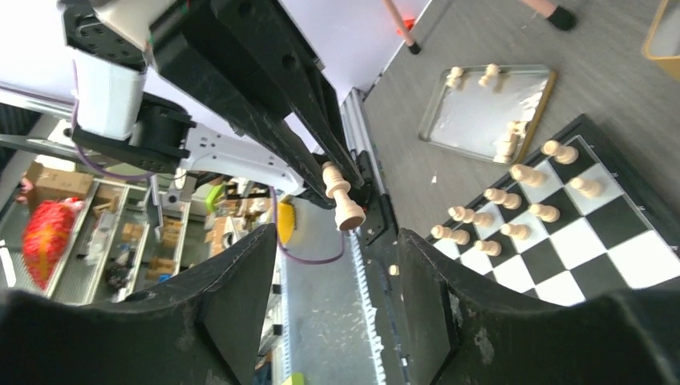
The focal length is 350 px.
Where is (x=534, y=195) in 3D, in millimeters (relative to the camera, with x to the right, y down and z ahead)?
(197, 2, 354)

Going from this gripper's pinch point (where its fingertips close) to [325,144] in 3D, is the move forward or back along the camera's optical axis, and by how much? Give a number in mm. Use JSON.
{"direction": "forward", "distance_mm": 46}

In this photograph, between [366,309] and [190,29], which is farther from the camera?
[366,309]

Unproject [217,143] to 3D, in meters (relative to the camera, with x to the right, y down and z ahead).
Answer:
(-0.186, -0.074, 0.518)

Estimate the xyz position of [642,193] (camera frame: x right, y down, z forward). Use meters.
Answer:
(0.240, 0.000, 0.273)

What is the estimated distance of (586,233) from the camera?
0.303 metres

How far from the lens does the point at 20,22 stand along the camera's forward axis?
2.004 feet

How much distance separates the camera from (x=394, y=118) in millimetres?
663

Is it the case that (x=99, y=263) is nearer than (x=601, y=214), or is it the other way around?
(x=601, y=214)

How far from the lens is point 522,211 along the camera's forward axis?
36.2 centimetres

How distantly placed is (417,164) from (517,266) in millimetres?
254

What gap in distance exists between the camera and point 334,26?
72.7cm

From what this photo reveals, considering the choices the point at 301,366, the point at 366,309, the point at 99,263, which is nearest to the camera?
the point at 366,309

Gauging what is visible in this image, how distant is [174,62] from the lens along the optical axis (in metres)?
0.163

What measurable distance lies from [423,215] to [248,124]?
0.389 meters

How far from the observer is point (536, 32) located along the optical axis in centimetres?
41.9

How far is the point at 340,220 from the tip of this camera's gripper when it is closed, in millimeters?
38

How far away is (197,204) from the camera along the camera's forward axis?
425.0 centimetres

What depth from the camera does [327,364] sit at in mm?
672

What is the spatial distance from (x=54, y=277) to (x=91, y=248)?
1.231 ft

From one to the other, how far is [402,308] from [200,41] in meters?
0.460

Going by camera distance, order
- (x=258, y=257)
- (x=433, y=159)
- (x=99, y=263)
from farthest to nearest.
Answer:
(x=99, y=263)
(x=433, y=159)
(x=258, y=257)

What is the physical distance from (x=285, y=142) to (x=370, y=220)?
46.4 cm

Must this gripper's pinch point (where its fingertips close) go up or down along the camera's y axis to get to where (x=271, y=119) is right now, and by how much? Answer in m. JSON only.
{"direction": "up", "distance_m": 0.058}

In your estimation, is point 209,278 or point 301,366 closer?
point 209,278

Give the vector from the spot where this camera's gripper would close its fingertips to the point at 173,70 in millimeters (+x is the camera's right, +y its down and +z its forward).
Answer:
(-77, -76, 15)

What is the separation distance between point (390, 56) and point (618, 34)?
0.518 m
